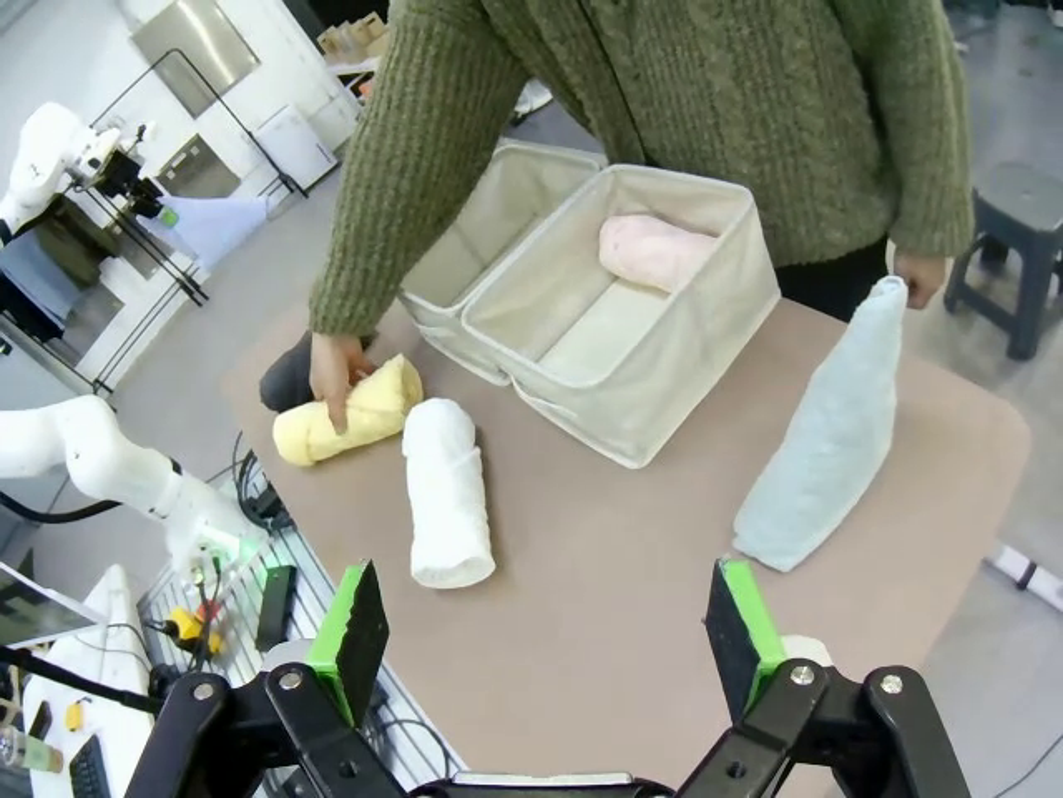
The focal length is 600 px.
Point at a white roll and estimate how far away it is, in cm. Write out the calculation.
Pixel: (444, 469)
Edge pixels: (411, 496), (484, 490)
Span in pixels = sqrt((484 - 411)**2 + (496 - 490)**2) = 73 px
Real span ~ 7.7 cm
Depth = focal length * real span / span in pixels = 600 * 7.7 / 73 = 63.3 cm
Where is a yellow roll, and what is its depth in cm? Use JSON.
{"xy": [382, 399], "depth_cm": 74.1}
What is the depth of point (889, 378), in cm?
41.2
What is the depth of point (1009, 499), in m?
0.42
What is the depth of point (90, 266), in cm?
334.4
